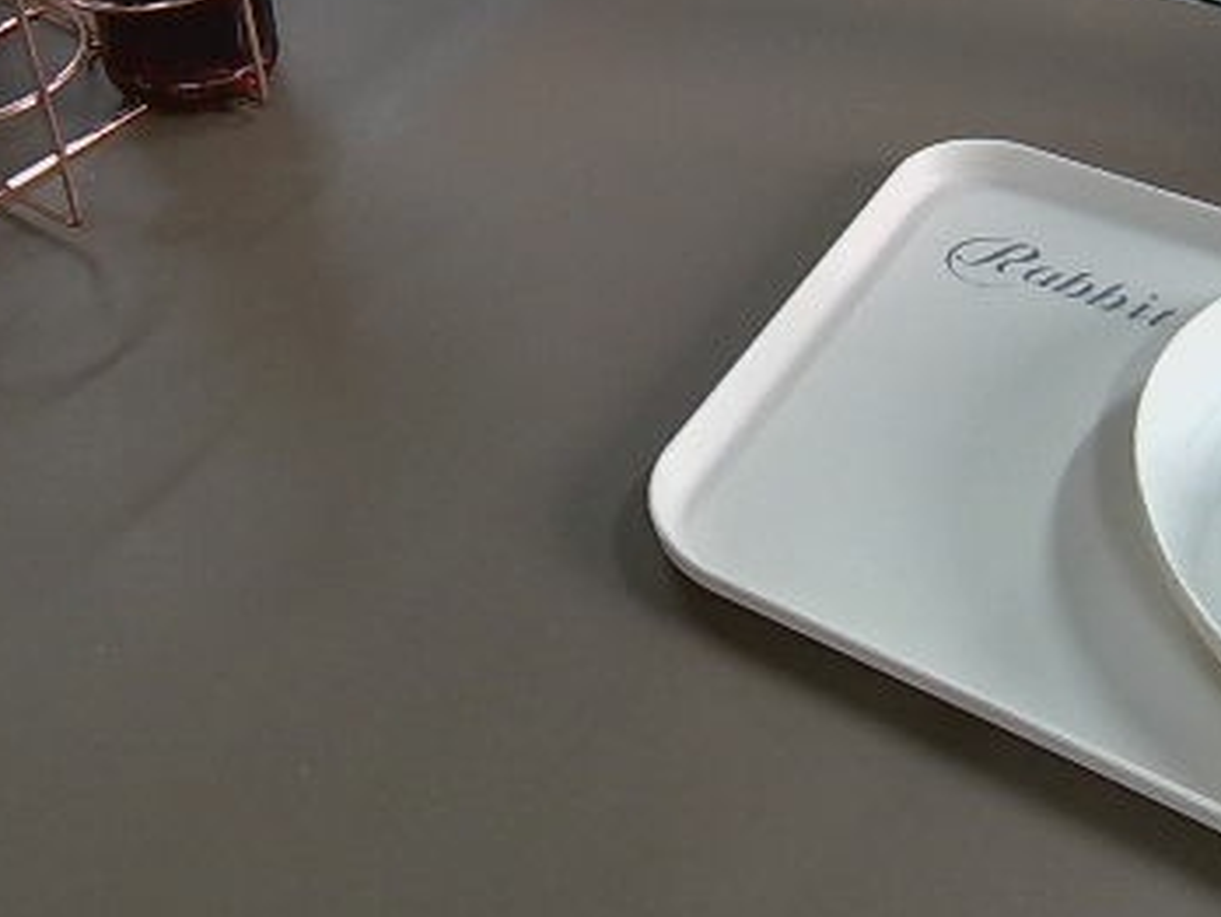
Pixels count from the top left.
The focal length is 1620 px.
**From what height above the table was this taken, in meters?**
approx. 0.35 m

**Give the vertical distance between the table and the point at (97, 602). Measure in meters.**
approx. 0.00 m

